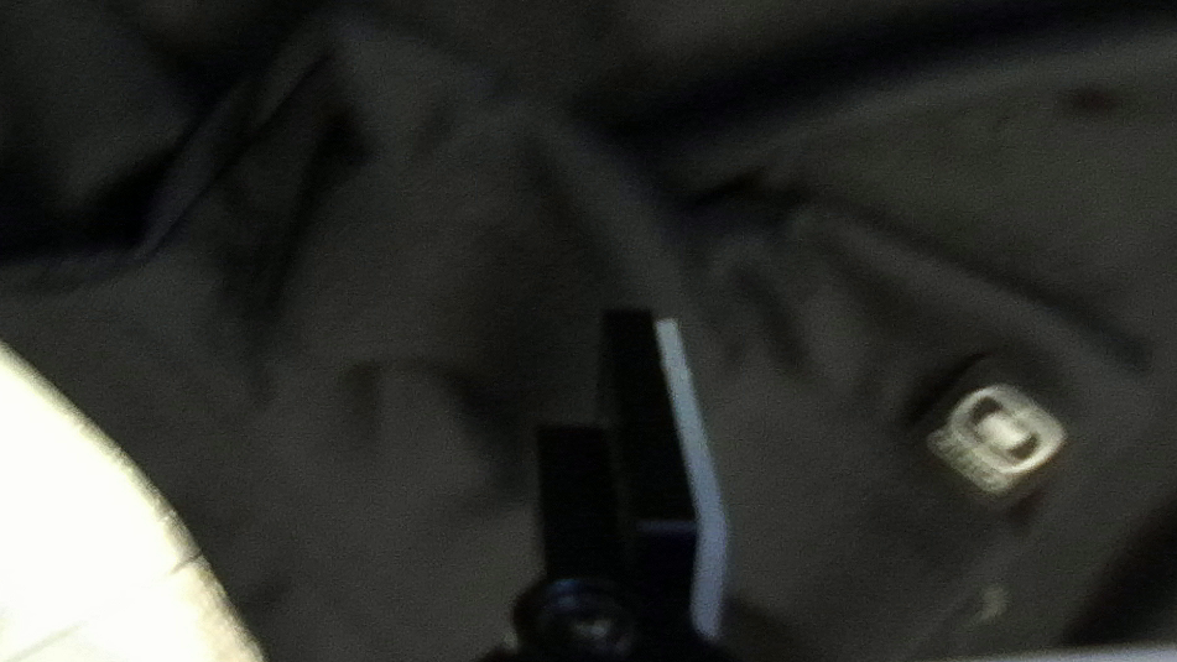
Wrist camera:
Query: Not the length, the width: how wide is the small logo near x=998, y=433?
(A) 7.9cm
(B) 4.0cm
(C) 1.0cm
(D) 2.0cm
Result: (D) 2.0cm
